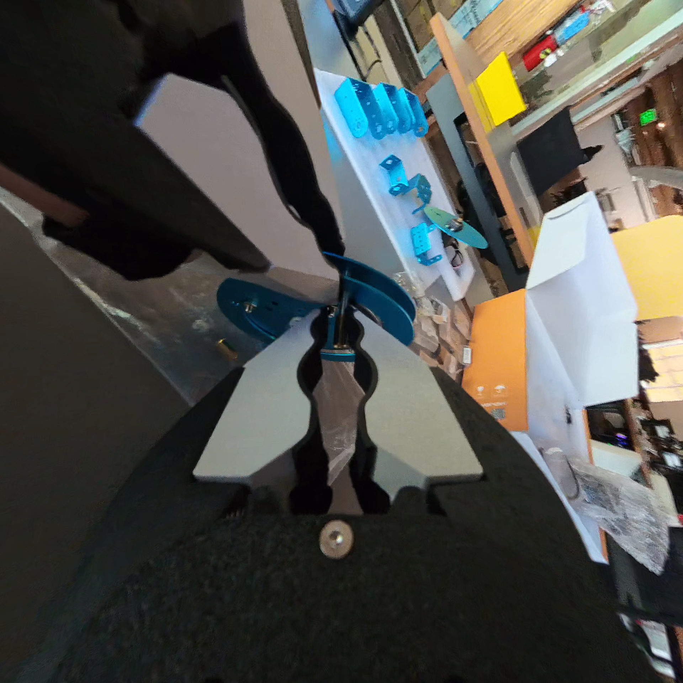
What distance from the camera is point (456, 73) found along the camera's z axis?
3.140 ft

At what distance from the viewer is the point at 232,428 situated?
0.074 m

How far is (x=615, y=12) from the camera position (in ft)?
8.710

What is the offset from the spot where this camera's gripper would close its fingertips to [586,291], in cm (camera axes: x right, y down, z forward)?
(61.3, -11.0, 56.3)

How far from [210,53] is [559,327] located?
0.683 metres

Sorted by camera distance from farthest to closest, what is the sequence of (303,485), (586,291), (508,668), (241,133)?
(586,291) → (303,485) → (241,133) → (508,668)

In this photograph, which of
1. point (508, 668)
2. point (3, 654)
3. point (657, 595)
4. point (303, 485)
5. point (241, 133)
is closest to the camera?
point (508, 668)

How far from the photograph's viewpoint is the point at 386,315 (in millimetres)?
151

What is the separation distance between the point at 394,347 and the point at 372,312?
1.94 inches

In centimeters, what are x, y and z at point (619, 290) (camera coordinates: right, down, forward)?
(67.1, -12.3, 69.1)

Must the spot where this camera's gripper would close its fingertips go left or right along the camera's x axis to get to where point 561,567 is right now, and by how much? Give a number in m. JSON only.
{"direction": "right", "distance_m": 0.039}

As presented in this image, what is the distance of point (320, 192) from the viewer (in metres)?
0.104

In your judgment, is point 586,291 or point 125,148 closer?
point 125,148

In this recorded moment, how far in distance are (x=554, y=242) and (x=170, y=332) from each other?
65.2 cm

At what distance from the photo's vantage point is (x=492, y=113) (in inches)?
45.63

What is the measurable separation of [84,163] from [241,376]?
0.062m

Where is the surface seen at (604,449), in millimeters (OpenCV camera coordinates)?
(2049, 838, 2233)

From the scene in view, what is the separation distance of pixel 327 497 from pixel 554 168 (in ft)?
7.918

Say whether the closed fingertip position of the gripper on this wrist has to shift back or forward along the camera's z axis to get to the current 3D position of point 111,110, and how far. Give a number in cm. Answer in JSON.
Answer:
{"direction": "back", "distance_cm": 10.7}

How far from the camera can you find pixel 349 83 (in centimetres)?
35.6

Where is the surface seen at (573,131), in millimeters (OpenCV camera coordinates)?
(1374, -1242, 1694)

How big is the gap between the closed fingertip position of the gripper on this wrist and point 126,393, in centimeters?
12.5

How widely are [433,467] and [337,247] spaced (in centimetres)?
9.6

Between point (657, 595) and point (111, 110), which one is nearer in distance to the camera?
point (111, 110)

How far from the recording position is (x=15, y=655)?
0.114m

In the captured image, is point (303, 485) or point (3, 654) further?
point (303, 485)

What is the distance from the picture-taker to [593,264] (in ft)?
2.215
